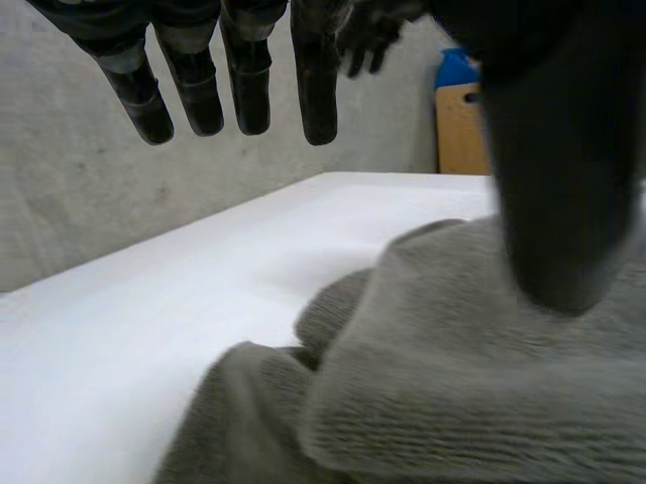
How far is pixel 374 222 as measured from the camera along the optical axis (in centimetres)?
59.4

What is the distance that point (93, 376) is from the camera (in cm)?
33.8

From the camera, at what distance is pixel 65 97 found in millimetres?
600

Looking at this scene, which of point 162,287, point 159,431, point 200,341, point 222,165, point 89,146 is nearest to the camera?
point 159,431

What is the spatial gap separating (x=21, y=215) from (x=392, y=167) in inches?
37.76

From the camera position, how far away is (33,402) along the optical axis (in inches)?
12.52

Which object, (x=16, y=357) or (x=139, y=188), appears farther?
(x=139, y=188)

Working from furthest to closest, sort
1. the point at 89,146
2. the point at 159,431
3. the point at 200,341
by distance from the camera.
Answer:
the point at 89,146 > the point at 200,341 > the point at 159,431

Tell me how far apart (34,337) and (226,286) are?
0.692 feet

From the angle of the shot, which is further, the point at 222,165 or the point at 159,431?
the point at 222,165

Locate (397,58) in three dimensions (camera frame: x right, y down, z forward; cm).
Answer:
(21.9, -55.9, 118.0)

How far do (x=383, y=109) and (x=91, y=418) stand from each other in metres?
1.081

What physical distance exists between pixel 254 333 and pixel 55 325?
0.845ft

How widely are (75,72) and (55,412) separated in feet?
1.739

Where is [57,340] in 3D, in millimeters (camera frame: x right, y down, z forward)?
(-279, 100, 411)

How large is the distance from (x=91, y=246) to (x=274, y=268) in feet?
1.207

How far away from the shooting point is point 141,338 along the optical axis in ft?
1.259

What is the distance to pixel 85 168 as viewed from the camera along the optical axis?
634 mm

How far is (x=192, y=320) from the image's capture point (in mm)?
401

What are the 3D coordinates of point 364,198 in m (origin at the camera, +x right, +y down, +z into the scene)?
(0.075, -0.087, 0.729)

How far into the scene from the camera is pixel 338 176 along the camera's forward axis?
3.089ft

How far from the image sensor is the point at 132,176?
2.263 feet

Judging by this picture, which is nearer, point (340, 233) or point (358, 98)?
point (340, 233)
